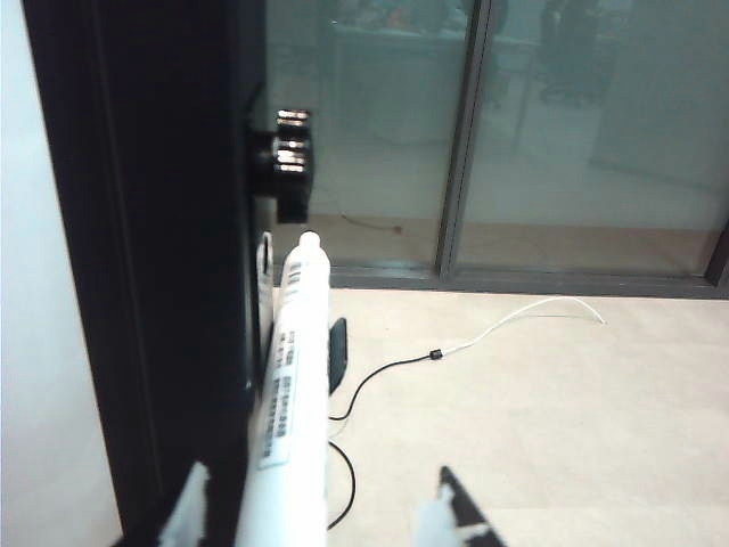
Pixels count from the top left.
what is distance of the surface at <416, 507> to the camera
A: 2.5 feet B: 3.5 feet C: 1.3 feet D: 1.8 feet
B: 3.5 feet
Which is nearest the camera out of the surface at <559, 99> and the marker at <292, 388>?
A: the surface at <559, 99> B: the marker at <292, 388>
B: the marker at <292, 388>
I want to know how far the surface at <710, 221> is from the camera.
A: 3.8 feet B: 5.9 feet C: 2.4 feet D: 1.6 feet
B: 5.9 feet
